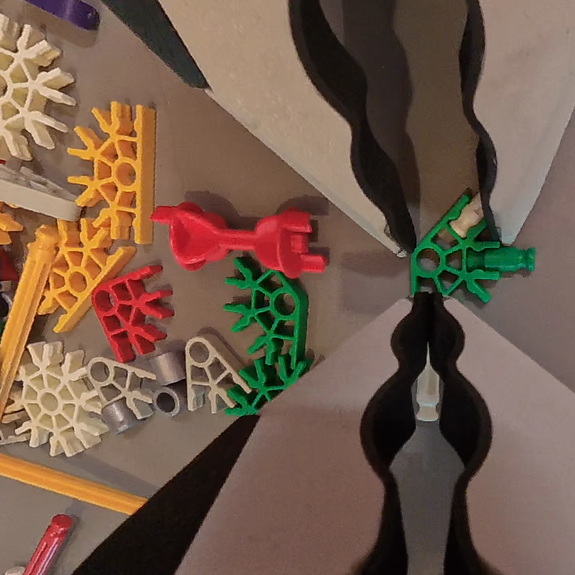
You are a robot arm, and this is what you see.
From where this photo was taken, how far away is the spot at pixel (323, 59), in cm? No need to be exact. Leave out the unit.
11
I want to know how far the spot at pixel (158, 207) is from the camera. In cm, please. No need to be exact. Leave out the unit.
17
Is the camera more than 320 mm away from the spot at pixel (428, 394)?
no
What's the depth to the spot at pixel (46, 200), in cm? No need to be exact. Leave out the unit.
19
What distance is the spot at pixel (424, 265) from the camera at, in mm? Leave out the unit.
154
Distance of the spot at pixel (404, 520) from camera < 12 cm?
no
